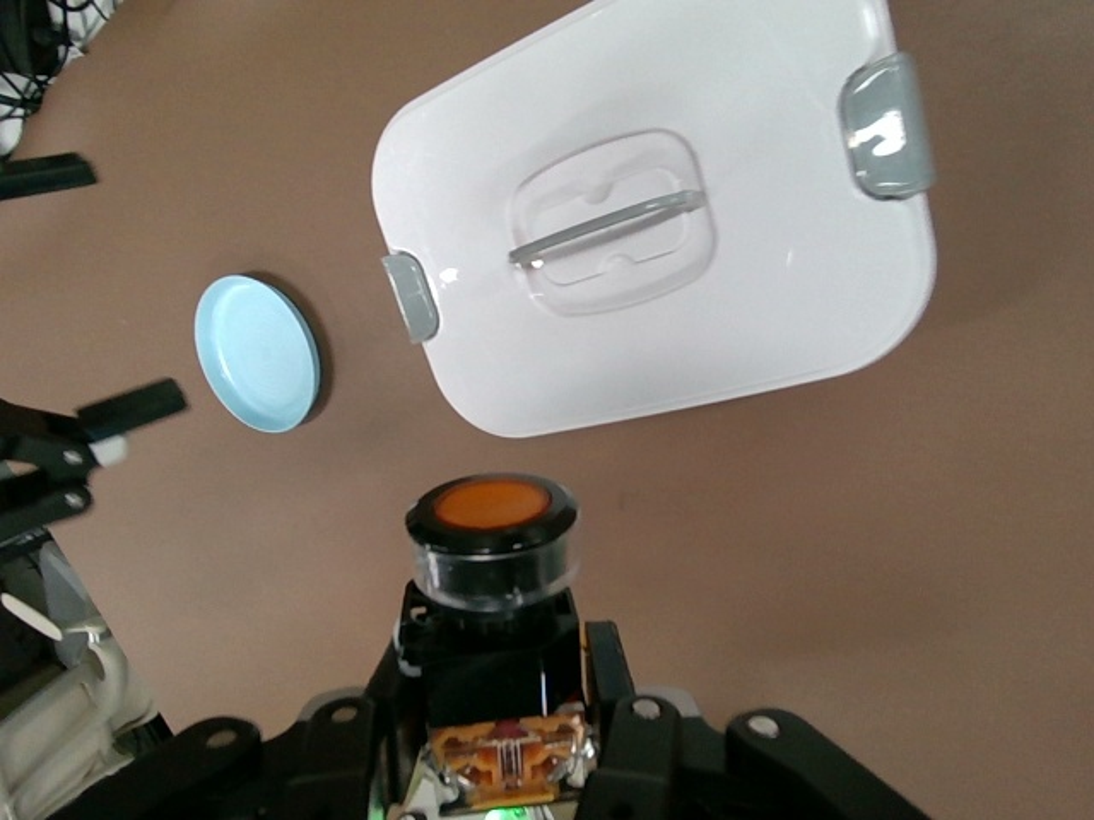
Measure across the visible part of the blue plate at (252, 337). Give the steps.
Physical span ≈ 18.6 cm
Opposite edges: (221, 279), (294, 426)
Span in pixels = √((294 − 221)² + (426 − 279)²) = 164 px
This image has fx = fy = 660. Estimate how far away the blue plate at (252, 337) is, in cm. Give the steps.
Distance from the camera = focal length × physical span ÷ span in pixels = 660 × 18.6 ÷ 164 = 74.9 cm
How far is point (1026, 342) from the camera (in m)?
0.461
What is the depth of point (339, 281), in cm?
69.5
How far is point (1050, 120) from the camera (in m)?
0.418
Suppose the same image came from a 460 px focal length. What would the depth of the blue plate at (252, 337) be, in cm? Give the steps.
Distance from the camera = focal length × physical span ÷ span in pixels = 460 × 18.6 ÷ 164 = 52.2 cm
